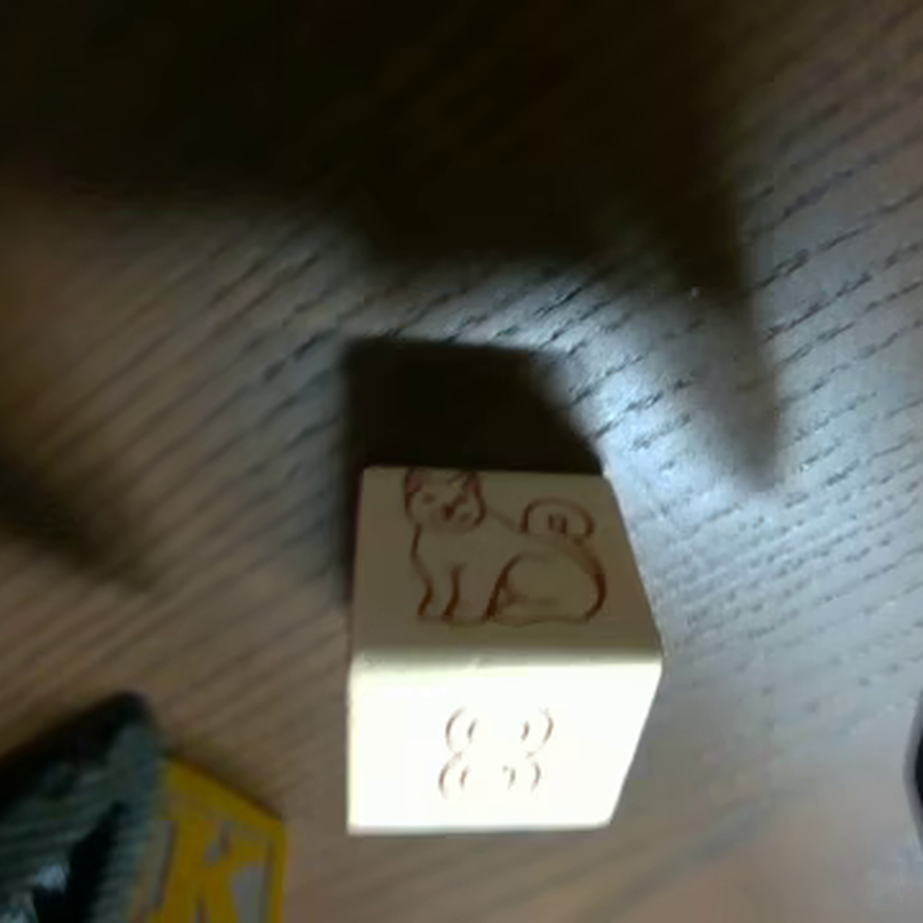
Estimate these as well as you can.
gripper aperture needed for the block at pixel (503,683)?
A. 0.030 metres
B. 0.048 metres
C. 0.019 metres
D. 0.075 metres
A. 0.030 metres
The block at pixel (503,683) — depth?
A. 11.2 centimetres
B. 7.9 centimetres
B. 7.9 centimetres
